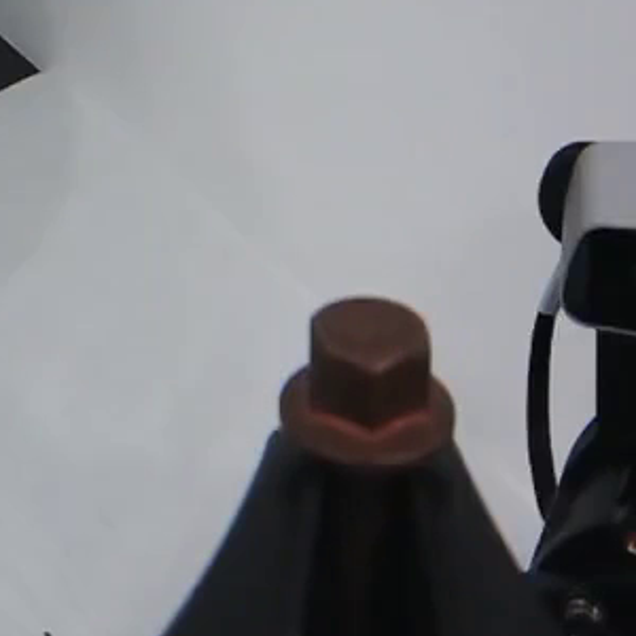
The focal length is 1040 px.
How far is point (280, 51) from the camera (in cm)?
61.2
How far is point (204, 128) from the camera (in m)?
0.648
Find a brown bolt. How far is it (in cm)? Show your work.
Location: (367, 372)
Opposite edges: (366, 299), (366, 463)
Apparent size = 463 - 299 = 164 px
Physical size ≈ 1.6 cm
Depth = focal length × physical size / apparent size = 1040 × 1.6 / 164 = 10.1 cm
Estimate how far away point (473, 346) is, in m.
0.615
